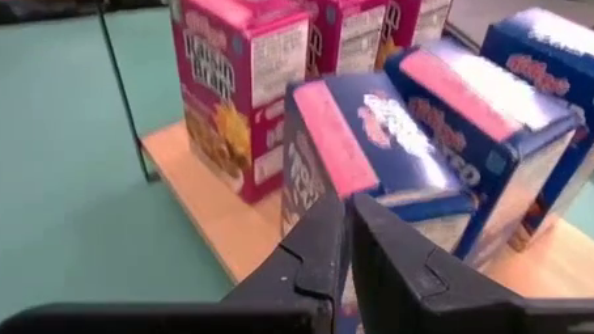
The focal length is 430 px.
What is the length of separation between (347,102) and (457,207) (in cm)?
5.3

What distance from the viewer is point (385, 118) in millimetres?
147

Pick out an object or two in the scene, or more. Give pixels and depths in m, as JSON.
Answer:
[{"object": "pink boxes", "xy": [288, 28], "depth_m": 0.204}, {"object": "blue boxes", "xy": [487, 118], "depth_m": 0.153}]

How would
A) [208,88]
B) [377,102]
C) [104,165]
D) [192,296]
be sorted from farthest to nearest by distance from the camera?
[104,165] > [192,296] > [208,88] > [377,102]

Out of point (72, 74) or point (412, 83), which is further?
point (72, 74)

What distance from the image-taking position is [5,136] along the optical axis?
14.81 inches

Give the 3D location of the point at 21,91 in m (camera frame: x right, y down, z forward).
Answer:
(-0.269, -0.075, 0.423)

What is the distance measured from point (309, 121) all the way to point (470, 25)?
249.3cm

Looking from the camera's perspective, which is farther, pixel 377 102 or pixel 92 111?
pixel 92 111

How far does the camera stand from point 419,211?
122 millimetres

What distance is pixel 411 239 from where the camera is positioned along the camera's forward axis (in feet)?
0.255

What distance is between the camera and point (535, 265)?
0.250 m

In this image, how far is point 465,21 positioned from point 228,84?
2472 mm

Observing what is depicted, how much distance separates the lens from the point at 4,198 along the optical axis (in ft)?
1.084

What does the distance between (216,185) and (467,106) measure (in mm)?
179

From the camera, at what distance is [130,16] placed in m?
0.533

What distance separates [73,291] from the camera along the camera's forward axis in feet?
0.918

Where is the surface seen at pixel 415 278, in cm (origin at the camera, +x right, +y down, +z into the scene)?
(1.8, 1.7, 6.4)
